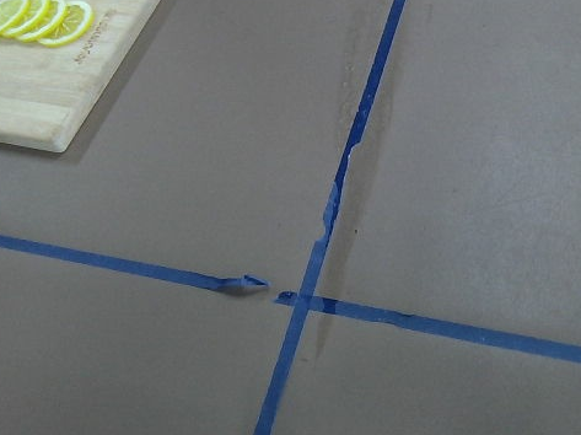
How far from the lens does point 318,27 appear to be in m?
0.50

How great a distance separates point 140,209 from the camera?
17.20 inches

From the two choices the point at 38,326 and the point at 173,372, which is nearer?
the point at 173,372

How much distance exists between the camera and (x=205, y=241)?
410mm

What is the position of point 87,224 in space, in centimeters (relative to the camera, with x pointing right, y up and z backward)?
(-15.4, -0.5, -44.0)

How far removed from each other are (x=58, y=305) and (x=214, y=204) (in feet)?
0.43

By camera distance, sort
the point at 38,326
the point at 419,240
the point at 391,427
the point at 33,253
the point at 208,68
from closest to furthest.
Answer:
the point at 391,427 < the point at 419,240 < the point at 38,326 < the point at 33,253 < the point at 208,68

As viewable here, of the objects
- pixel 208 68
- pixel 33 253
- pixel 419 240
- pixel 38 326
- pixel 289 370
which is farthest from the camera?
pixel 208 68

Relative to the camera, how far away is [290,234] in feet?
1.31

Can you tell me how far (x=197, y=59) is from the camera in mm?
514

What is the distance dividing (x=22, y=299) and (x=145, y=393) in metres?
0.13

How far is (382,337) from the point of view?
1.134ft

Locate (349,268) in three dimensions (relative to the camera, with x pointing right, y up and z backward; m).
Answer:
(0.039, -0.034, -0.375)

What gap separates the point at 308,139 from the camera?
44.0 centimetres

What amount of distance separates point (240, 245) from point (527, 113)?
23.0 cm

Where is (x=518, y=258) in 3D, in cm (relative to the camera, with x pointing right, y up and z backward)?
(14.5, -2.6, -35.4)

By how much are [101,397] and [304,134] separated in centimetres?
23.6

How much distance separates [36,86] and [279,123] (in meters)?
0.22

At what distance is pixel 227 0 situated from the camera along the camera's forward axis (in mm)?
548

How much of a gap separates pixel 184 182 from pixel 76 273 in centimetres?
10.3

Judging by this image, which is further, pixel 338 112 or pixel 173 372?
pixel 338 112

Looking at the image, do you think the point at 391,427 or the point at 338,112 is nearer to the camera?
the point at 391,427

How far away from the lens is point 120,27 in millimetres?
530
